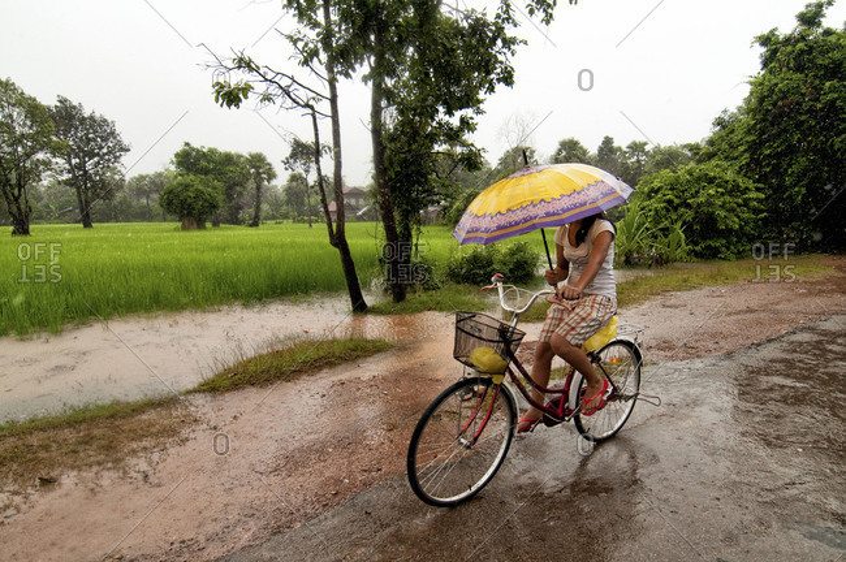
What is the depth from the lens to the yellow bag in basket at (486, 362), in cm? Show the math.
Opposite edges: (469, 361), (506, 361)
Actual size across the line of sight ≈ 20.0 cm
Apparent size = 506 - 469 = 37 px
Focal length ≈ 420 px
Depth = focal length * actual size / apparent size = 420 * 20.0 / 37 = 227.0 cm
